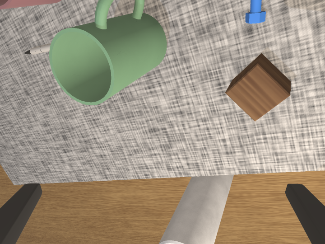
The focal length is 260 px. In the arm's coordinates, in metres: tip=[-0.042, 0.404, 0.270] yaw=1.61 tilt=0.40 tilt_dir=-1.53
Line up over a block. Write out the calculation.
Block: at (259, 87)
Where the gripper would land: (248, 47)
Offset right in the picture ≈ 0.019 m
Offset up in the picture ≈ -0.026 m
Picture right, in the arm's axes = (cos(yaw), sin(yaw)) = (cos(1.61), sin(1.61)) = (-0.039, 0.999)
Picture up, in the arm's axes = (-sin(yaw), cos(yaw)) = (-0.999, -0.039)
Move = offset right × picture right + offset up × picture up = 0.019 × (-0.039, 0.999) + (-0.026) × (-0.999, -0.039) = (0.025, 0.020) m
Target = tip + move = (-0.042, 0.404) + (0.025, 0.020) = (-0.017, 0.424) m
Length of the move = √(0.025² + 0.020²) = 0.032 m
Already lined up (within 0.02 m)? 0.032 ≥ 0.02, so no
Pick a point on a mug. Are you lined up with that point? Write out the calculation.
Mug: at (120, 46)
Where the gripper would land: (248, 47)
Offset right in the picture ≈ -0.095 m
Offset up in the picture ≈ 0.013 m
Picture right, in the arm's axes = (cos(yaw), sin(yaw)) = (cos(1.61), sin(1.61)) = (-0.039, 0.999)
Picture up, in the arm's axes = (-sin(yaw), cos(yaw)) = (-0.999, -0.039)
Move = offset right × picture right + offset up × picture up = -0.095 × (-0.039, 0.999) + 0.013 × (-0.999, -0.039) = (-0.009, -0.095) m
Target = tip + move = (-0.042, 0.404) + (-0.009, -0.095) = (-0.051, 0.309) m
Length of the move = √((-0.009)² + (-0.095)²) = 0.095 m
Lined up (within 0.02 m)? 0.095 ≥ 0.02, so no
